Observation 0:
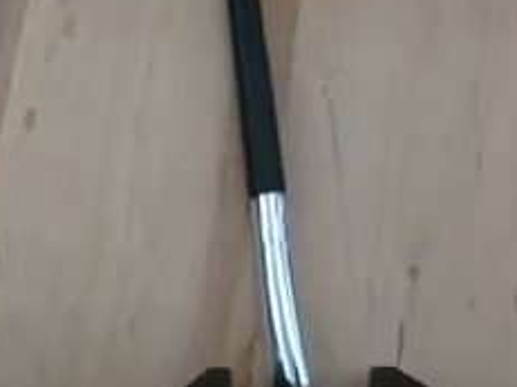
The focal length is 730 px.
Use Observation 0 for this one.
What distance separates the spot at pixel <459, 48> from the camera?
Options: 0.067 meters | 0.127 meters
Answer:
0.127 meters
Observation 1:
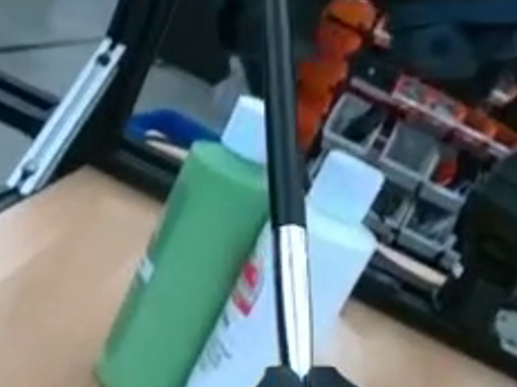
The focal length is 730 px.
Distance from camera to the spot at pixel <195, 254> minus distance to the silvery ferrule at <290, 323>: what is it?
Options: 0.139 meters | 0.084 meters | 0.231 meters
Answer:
0.231 meters
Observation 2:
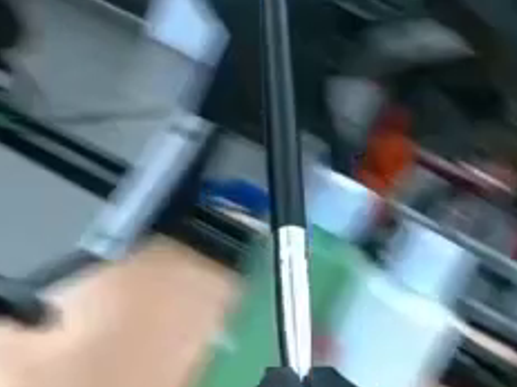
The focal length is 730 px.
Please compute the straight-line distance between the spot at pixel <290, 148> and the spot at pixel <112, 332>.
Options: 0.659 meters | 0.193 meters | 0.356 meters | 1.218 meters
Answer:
0.356 meters
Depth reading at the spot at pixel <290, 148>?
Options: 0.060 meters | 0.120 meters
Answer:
0.120 meters
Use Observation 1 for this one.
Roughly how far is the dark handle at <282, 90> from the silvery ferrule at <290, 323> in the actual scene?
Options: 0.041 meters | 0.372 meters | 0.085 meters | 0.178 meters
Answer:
0.041 meters
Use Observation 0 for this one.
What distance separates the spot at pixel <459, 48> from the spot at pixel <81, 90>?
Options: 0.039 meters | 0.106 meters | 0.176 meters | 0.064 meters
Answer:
0.064 meters
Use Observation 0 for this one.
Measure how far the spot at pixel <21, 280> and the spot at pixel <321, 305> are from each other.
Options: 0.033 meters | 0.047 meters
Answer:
0.047 meters
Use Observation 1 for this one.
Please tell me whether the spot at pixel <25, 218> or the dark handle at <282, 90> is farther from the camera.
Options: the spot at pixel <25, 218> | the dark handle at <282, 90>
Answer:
the spot at pixel <25, 218>
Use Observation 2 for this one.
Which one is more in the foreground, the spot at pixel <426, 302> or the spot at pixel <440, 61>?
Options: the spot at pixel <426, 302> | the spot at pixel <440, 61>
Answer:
the spot at pixel <440, 61>
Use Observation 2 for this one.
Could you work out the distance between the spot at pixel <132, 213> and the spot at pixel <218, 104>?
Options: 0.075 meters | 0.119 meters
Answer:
0.119 meters
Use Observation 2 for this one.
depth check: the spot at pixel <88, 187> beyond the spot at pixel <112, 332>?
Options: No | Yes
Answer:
Yes
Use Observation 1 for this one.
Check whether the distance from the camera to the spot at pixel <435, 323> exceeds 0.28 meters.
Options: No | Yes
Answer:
Yes
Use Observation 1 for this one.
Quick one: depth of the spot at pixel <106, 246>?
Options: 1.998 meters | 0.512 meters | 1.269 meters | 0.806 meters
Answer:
0.512 meters
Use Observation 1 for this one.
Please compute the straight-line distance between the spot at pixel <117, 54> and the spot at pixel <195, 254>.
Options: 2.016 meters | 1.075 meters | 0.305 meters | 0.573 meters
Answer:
0.305 meters
